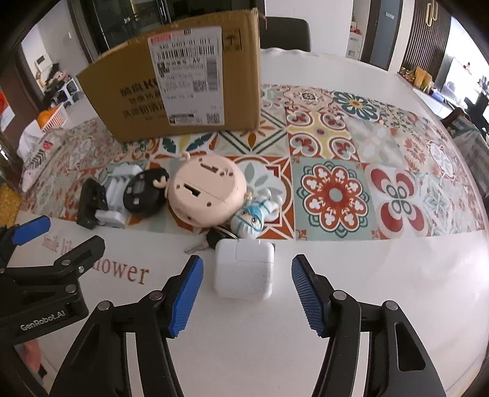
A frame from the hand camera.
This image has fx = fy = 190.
Hey, how wide's the white charger? -> ~40 mm.
Which is closer to where the photo was taken from, the cardboard box at pixel x=133, y=98 or the white charger? -> The white charger.
